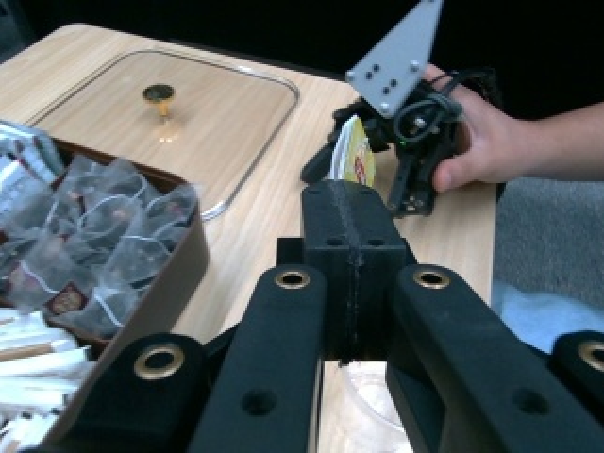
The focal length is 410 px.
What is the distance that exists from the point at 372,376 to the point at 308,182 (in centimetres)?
18.4

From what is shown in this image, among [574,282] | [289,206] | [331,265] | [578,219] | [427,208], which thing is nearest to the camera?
[331,265]

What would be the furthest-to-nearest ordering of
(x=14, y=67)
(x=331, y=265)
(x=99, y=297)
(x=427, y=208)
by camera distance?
(x=14, y=67) → (x=427, y=208) → (x=99, y=297) → (x=331, y=265)

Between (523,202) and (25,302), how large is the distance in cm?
125.9

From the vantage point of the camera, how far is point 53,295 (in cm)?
24.4

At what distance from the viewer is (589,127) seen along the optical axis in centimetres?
33.9

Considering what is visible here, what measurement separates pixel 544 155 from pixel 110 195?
1.137ft

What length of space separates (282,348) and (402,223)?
0.329 meters

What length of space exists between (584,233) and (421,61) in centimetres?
112.5

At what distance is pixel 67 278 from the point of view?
24.8 centimetres

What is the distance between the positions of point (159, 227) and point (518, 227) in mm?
1106

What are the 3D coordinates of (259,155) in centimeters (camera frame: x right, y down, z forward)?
(-4.3, -7.3, 42.2)

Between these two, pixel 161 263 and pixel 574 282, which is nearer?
pixel 161 263

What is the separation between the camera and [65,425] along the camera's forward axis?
0.205m

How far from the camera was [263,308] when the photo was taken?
7.1 cm

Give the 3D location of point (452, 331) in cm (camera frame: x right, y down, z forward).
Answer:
(2.4, 1.7, 6.4)

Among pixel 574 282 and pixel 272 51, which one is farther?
pixel 574 282

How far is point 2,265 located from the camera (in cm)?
27.5

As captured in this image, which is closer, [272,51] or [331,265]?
[331,265]

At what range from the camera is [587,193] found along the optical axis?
1230 millimetres

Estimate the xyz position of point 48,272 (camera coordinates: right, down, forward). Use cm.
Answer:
(-15.4, 2.8, 24.9)

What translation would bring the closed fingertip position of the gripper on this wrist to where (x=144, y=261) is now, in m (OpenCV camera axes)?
(-0.113, 0.020, 0.153)

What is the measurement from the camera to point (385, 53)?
285 millimetres

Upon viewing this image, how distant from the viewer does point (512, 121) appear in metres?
0.334

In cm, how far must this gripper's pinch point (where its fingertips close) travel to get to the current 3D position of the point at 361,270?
2.3

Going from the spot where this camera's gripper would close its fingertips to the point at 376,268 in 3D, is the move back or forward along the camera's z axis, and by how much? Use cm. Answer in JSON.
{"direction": "back", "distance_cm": 2.2}

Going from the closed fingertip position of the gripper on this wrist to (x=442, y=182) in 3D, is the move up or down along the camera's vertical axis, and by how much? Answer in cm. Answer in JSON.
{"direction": "up", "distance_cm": 3.6}
